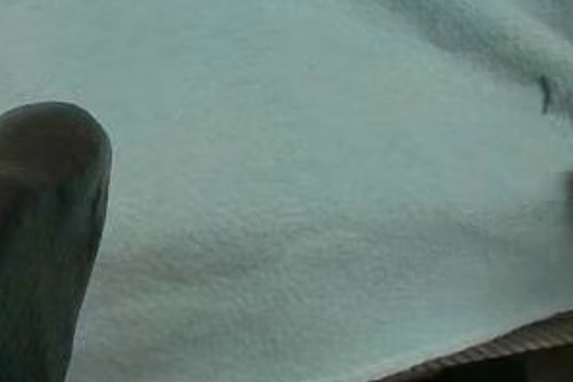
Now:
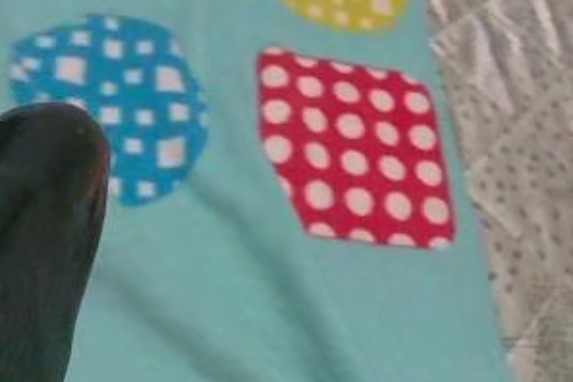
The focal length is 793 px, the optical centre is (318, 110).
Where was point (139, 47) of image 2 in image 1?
out of view
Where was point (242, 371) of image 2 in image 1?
[487, 35]
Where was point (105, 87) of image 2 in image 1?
out of view
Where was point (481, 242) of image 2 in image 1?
out of view
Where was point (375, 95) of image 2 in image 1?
out of view
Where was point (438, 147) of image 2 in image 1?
out of view
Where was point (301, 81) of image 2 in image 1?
out of view
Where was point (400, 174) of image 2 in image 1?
out of view
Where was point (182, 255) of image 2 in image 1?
out of view
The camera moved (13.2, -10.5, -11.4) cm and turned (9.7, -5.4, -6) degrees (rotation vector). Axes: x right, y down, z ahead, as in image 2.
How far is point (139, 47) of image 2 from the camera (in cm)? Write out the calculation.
Same point in image 1: out of view, so can't triangulate
Depth by eye ≈ 51.9 cm
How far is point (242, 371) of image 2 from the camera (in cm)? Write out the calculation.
Same point in image 1: (487, 35)
Lens distortion: small
Corrected for the turn = (487, 35) rotated by (-9.7, 5.4, 6) degrees = (567, 192)
Shift in x = 567 - 242 = 325 px
Pixels from centre = 567 - 318 = 249 px
Depth = (focal length × move right - pixels from centre × move ahead) / shift = (793 × 13.2 - 249 × (-11.4)) / 325 = (10467.6 - (-2838.6)) / 325 = 13306.2 / 325 = 40.9 cm
